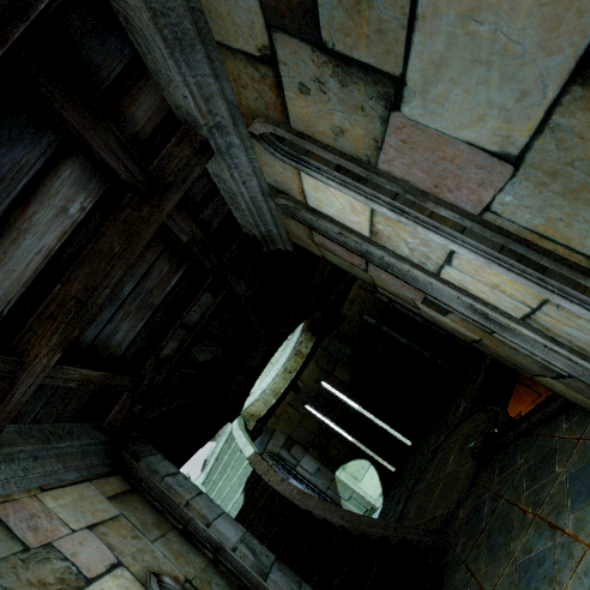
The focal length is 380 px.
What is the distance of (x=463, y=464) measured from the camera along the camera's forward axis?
6927 mm

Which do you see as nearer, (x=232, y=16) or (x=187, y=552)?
(x=232, y=16)

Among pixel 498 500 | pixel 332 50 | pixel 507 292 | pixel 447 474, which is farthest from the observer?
pixel 447 474

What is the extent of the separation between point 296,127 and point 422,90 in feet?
3.25

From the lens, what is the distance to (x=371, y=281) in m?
4.32

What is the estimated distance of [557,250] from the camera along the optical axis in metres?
2.03

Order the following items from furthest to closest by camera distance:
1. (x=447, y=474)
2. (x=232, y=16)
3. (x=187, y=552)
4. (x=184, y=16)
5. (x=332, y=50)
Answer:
1. (x=447, y=474)
2. (x=187, y=552)
3. (x=184, y=16)
4. (x=232, y=16)
5. (x=332, y=50)

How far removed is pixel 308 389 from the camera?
12742 millimetres

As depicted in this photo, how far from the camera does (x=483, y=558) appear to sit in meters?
4.38

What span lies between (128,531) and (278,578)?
1.59m

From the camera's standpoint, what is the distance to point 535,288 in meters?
2.35

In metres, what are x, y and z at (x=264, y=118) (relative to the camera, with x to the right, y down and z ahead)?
(-0.21, -1.18, 2.63)

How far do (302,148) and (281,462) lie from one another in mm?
11864

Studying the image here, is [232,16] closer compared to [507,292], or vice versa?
[232,16]

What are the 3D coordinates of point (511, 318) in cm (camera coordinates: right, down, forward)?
(160, 18, 291)

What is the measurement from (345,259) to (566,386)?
2278mm

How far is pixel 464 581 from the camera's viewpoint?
444 centimetres

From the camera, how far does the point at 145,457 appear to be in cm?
425

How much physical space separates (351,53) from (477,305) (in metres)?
2.05

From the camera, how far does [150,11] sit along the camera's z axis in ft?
6.91

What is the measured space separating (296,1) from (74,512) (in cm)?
376

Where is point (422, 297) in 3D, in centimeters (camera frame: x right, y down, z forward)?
(120, 4, 369)

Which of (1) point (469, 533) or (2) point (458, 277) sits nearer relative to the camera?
(2) point (458, 277)
